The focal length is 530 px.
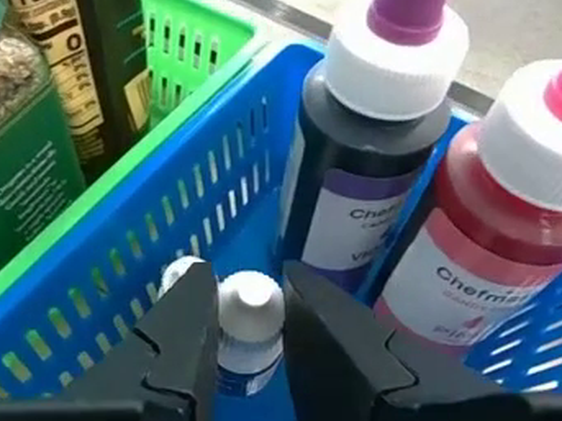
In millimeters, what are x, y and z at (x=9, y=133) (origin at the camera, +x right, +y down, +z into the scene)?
(-64, -18, 118)

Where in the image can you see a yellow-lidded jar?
(72,7)

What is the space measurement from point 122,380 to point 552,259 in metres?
0.09

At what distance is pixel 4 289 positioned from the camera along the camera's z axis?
111 mm

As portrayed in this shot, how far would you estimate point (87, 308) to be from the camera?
13.4 centimetres

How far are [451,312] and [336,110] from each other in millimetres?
59

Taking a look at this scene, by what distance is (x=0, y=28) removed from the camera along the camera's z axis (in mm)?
109

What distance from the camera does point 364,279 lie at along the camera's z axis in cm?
17.5

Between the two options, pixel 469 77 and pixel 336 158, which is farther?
pixel 469 77

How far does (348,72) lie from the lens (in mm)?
112

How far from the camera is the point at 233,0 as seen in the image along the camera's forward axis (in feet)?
5.50

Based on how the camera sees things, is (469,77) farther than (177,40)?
Yes

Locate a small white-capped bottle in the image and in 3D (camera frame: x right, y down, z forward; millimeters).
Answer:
(249, 307), at (-6, 18, 100)

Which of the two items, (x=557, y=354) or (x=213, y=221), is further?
(x=213, y=221)

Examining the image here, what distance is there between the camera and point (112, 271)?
0.14 metres

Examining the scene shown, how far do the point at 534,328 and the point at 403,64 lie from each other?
8.6 centimetres

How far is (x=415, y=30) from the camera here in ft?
0.35

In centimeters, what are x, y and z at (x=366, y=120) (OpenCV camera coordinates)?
(1.8, -2.0, 12.0)
